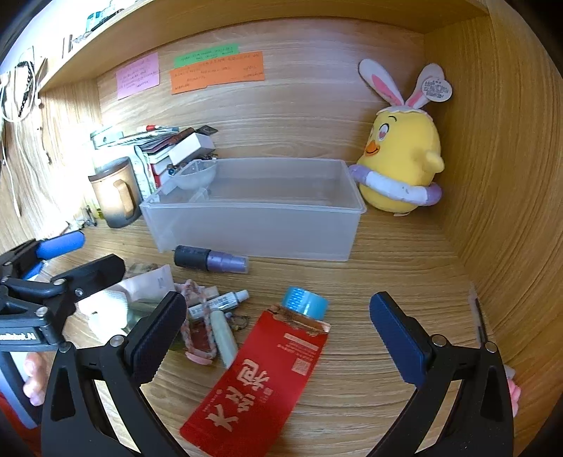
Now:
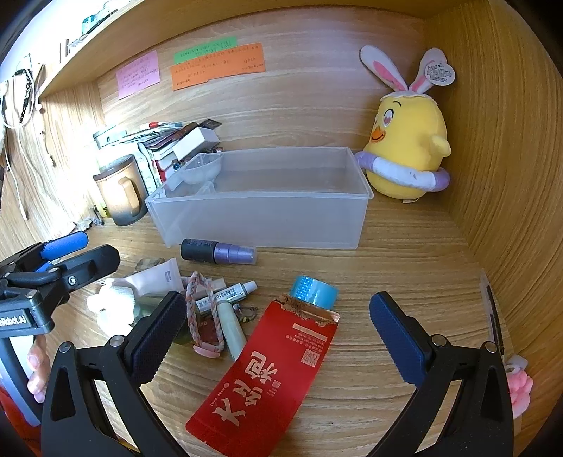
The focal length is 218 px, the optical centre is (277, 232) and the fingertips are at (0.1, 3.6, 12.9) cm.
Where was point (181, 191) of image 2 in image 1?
[175, 196]
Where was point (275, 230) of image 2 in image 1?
[268, 240]
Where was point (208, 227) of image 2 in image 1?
[201, 234]
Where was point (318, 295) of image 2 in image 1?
[309, 306]
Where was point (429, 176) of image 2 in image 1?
[421, 191]
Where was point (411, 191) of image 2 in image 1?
[403, 205]
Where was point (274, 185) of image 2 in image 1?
[268, 194]
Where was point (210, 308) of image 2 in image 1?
[203, 316]
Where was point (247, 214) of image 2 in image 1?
[241, 225]
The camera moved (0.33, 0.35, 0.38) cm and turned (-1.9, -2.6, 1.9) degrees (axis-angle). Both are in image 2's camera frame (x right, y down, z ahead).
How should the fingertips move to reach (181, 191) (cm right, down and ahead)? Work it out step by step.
Same point in image 1: (175, 196)
Lens distortion: small
Without the rotation = (175, 196) rotated by (1.9, 2.6, -1.9) degrees = (185, 193)
Parallax in x = 185 - 181 = 4 px, too small to triangulate
Depth by eye ~ 29.9 cm
Right of the camera ~ -14.4 cm
Down from the camera ~ -6.3 cm
Offset = (right, down, depth) - fingertips = (-14.4, -6.3, 29.9) - (0.1, 3.6, 12.9) = (-14.5, -9.9, 17.0) cm
Would closing now pinch that exact spot? no
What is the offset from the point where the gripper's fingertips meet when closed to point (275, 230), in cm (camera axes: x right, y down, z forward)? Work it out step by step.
Same point in image 1: (268, 240)
Lens distortion: small
Without the rotation = (268, 240) rotated by (1.9, 2.6, -1.9) degrees = (278, 233)
Parallax in x = 278 - 275 = 3 px, too small to triangulate
Depth by eye ~ 23.7 cm
Right of the camera = (x - centre x) * depth / focal length = (275 - 277) * 23.7 / 218 = -0.2 cm
Down from the camera = (y - centre y) * depth / focal length = (230 - 232) * 23.7 / 218 = -0.2 cm
Offset = (right, down, depth) - fingertips = (-0.2, -0.2, 23.7) - (0.1, 3.6, 12.9) = (-0.3, -3.8, 10.8) cm
Would closing now pinch that exact spot? no
